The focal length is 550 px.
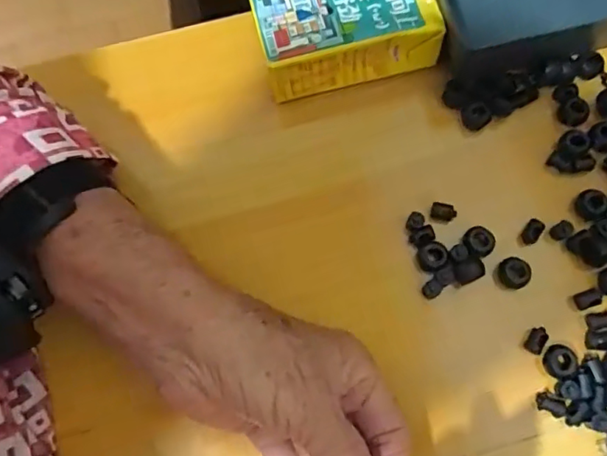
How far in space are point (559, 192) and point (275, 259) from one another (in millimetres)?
177

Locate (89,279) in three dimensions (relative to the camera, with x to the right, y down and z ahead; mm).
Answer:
(-95, 22, 252)

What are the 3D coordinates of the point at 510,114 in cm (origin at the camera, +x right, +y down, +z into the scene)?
(13.0, -7.1, 33.3)

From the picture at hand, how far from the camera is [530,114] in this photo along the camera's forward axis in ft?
1.092

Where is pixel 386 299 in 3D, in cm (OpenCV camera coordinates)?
(4.9, 4.1, 31.7)

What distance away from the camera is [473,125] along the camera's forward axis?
0.334m

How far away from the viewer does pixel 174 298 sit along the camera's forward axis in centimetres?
23.9

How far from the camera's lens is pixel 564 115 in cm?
32.6

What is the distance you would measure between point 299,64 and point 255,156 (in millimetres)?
62

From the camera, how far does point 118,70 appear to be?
1.172 feet

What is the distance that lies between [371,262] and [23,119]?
0.195 metres

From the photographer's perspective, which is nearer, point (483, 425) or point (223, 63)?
point (483, 425)

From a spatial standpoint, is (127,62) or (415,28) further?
(127,62)

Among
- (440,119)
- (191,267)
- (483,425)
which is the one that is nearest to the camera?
(191,267)

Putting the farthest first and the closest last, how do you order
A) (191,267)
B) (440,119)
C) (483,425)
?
(440,119)
(483,425)
(191,267)

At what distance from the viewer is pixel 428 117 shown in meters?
0.340

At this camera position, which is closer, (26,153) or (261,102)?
(26,153)

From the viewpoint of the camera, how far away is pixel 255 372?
0.757ft

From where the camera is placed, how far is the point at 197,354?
0.773 ft

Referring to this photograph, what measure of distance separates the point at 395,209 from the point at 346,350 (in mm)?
99

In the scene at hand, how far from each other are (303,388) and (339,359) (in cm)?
2.9

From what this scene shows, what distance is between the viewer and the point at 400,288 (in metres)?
0.318

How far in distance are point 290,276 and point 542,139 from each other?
0.583 feet
